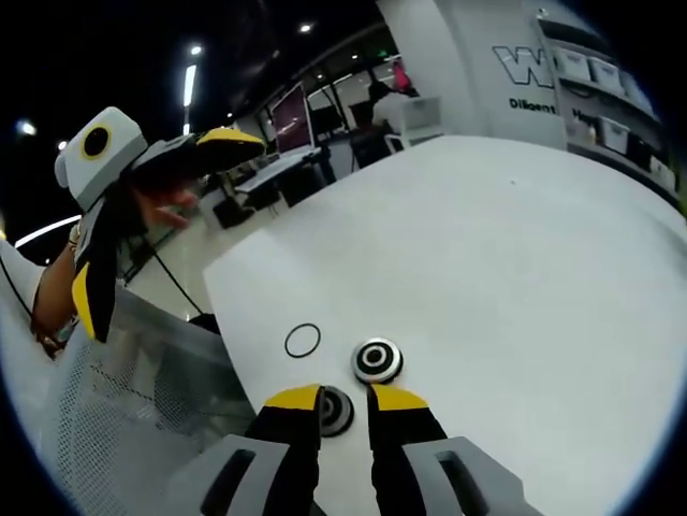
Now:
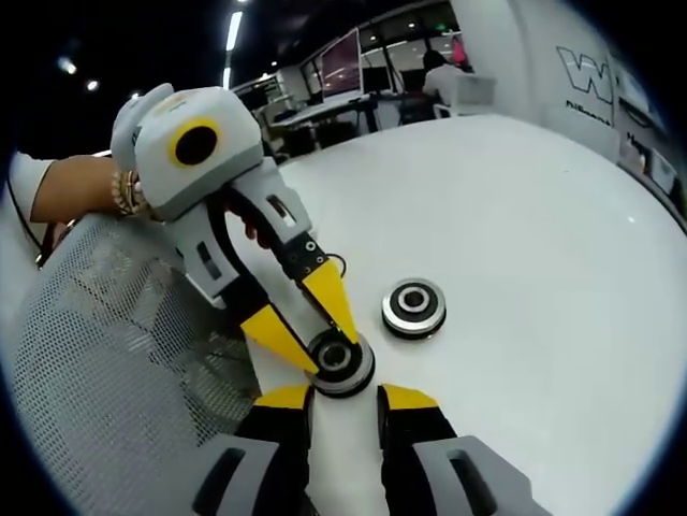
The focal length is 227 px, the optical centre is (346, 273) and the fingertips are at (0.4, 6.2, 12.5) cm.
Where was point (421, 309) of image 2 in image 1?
[381, 362]
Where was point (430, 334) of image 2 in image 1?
[393, 378]
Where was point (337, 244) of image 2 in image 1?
[310, 311]
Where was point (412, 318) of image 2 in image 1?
[375, 371]
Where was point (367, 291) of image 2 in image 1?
[339, 352]
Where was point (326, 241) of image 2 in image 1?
[299, 311]
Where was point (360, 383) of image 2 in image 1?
[343, 426]
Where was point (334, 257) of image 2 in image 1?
[309, 326]
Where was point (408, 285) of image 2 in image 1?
[369, 345]
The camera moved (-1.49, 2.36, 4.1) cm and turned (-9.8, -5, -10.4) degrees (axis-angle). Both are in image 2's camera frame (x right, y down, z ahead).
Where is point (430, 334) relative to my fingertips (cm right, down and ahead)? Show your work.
In image 1: (393, 378)
Lens distortion: too large to triangulate
Depth by eye ~ 13.4 cm
Right of the camera ~ 5.4 cm
Down from the camera ~ 3.9 cm
From the fingertips = (right, down, depth) - fingertips = (5.4, 3.9, 13.4) - (0.4, 6.2, 12.5) = (5.0, -2.3, 0.9) cm
Between the fingers? no
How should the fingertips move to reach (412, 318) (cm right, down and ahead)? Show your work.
In image 1: (375, 371)
Lens distortion: small
With the camera's turn undone = (375, 371) rotated by (9.8, 5, 10.4) degrees = (379, 334)
Disparity in x = 379 - 412 = -33 px
Pixels from centre = 379 - 346 = 33 px
Depth = (focal length * move right - pixels from centre * move ahead) / disparity = (227 * (-1.49) - 33 * 4.1) / (-33) = (-338.23 - 135.3) / (-33) = -473.53 / (-33) = 14.3 cm
Right of the camera ~ 4.4 cm
Down from the camera ~ 3.0 cm
From the fingertips = (right, down, depth) - fingertips = (4.4, 3.0, 14.3) - (0.4, 6.2, 12.5) = (4.0, -3.2, 1.8) cm
Between the fingers? no
